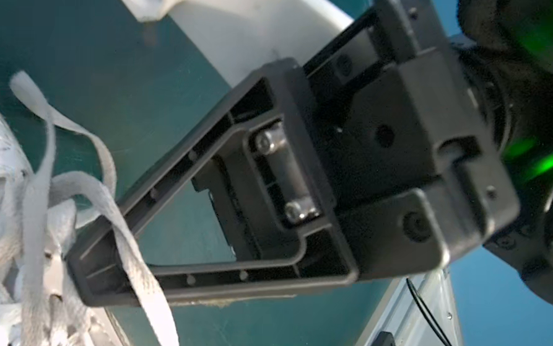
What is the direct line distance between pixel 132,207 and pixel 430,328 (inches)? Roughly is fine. 24
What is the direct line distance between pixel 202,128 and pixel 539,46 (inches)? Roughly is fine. 4
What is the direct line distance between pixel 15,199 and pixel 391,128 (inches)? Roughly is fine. 4
